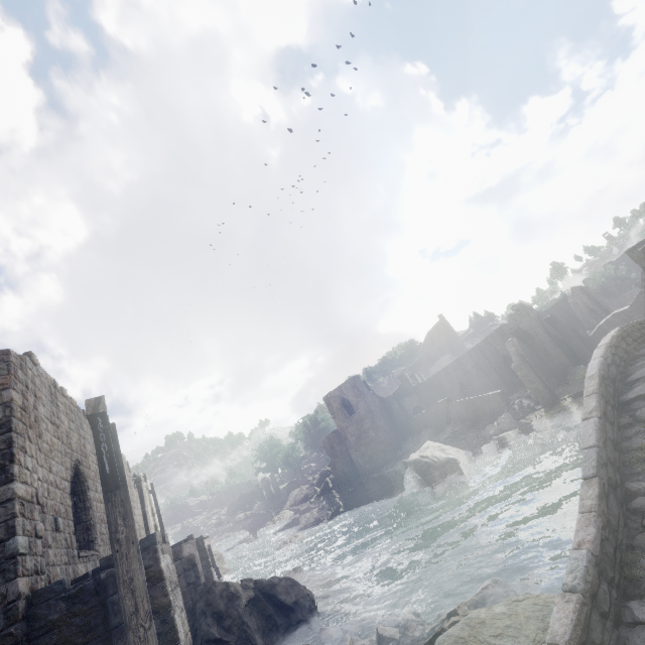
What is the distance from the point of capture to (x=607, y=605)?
4.46 metres

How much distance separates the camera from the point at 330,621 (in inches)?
424

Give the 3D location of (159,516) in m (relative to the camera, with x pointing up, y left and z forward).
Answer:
(-18.25, 15.31, 30.34)

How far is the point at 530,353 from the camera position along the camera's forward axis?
3519cm

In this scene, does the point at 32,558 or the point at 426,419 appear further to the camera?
the point at 426,419

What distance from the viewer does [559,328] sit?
3178 centimetres

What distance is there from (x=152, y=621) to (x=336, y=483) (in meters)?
46.6

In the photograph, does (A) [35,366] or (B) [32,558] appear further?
(A) [35,366]

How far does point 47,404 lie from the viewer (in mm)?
10727

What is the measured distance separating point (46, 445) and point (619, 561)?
13.8m

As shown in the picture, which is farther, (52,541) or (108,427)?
(52,541)

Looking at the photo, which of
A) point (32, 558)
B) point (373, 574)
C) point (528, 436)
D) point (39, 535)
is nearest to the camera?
point (32, 558)

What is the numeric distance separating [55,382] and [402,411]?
39.5 meters

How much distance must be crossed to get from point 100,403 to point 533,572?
12.4 m

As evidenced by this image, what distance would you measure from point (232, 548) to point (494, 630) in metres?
47.4

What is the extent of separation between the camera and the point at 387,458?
129 ft

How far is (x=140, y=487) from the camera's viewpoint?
23.3 m

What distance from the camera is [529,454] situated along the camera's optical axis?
20062mm

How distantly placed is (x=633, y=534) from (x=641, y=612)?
1.29 metres

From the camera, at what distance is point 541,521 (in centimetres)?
1306

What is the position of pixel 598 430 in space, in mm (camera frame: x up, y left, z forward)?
(-2153, -5479, 6410)

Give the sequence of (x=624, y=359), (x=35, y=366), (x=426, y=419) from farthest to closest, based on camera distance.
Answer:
(x=426, y=419)
(x=35, y=366)
(x=624, y=359)

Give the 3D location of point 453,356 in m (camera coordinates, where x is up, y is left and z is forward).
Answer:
(-7.64, -29.52, 72.94)
